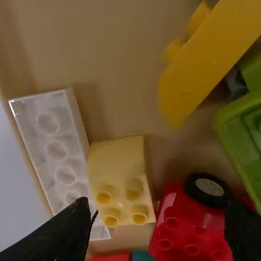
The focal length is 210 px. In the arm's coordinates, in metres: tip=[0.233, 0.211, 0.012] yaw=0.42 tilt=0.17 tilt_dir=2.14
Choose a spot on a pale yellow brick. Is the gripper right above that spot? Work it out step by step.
Pale yellow brick: at (119, 169)
Going straight down, the gripper lands at: (157, 167)
Gap right in the image ≈ -0.020 m
Gap up in the image ≈ 0.008 m
Image right, in the arm's axes = (cos(yaw), sin(yaw)) = (cos(0.42), sin(0.42)) = (0.913, 0.408)
Image up, in the arm's axes = (-sin(yaw), cos(yaw)) = (-0.408, 0.913)
Move = gap right × image right + gap up × image up = -0.020 × (0.913, 0.408) + 0.008 × (-0.408, 0.913) = (-0.022, -0.001) m
Target = tip + move = (0.233, 0.211) + (-0.022, -0.001) = (0.211, 0.210) m
Length of the move = √((-0.022)² + (-0.001)²) = 0.022 m
Lined up (within 0.02 m)? 0.022 ≥ 0.02, so no
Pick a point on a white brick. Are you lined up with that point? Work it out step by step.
White brick: at (55, 147)
Going straight down, the gripper lands at: (157, 167)
Gap right in the image ≈ -0.058 m
Gap up in the image ≈ 0.017 m
Image right, in the arm's axes = (cos(yaw), sin(yaw)) = (cos(0.42), sin(0.42)) = (0.913, 0.408)
Image up, in the arm's axes = (-sin(yaw), cos(yaw)) = (-0.408, 0.913)
Move = gap right × image right + gap up × image up = -0.058 × (0.913, 0.408) + 0.017 × (-0.408, 0.913) = (-0.060, -0.008) m
Target = tip + move = (0.233, 0.211) + (-0.060, -0.008) = (0.173, 0.203) m
Length of the move = √((-0.060)² + (-0.008)²) = 0.061 m
Lined up (within 0.02 m)? 0.061 ≥ 0.02, so no
